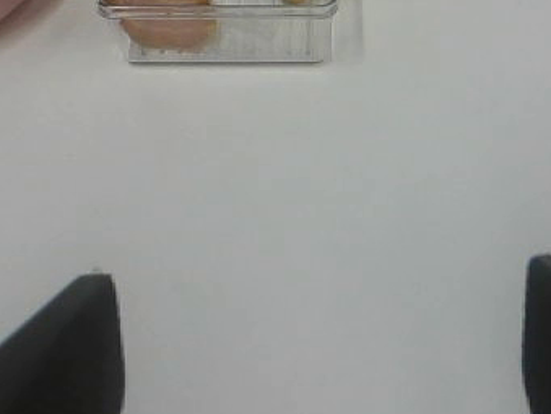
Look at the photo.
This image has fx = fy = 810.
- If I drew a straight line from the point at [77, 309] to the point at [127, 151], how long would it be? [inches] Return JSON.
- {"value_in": 13.3}
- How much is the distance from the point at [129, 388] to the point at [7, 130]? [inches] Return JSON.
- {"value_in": 6.6}
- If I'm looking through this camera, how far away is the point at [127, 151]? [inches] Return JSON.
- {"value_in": 17.2}
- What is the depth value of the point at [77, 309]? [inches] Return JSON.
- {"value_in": 4.2}
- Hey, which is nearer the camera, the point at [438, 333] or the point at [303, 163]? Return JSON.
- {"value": "point at [438, 333]"}
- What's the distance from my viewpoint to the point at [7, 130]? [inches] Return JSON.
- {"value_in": 17.7}
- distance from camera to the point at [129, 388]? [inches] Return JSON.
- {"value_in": 14.4}
